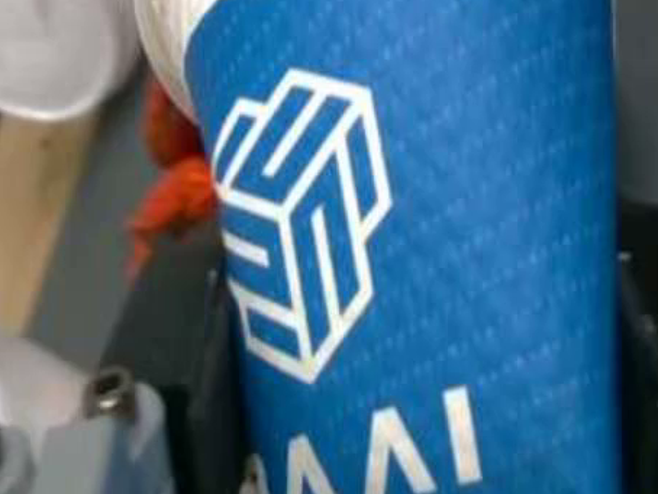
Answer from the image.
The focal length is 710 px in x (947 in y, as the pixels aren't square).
distance camera to the cup at 403,193 - 8.3 cm
the surface at 565,386 depth estimate - 8.3 cm
depth of the surface at 289,103 - 8.7 cm
the surface at 426,486 camera range - 8.4 cm
line length the cup at 403,193 to the surface at 565,386 - 2.6 cm
camera-to-surface at 492,383 distance - 8.2 cm
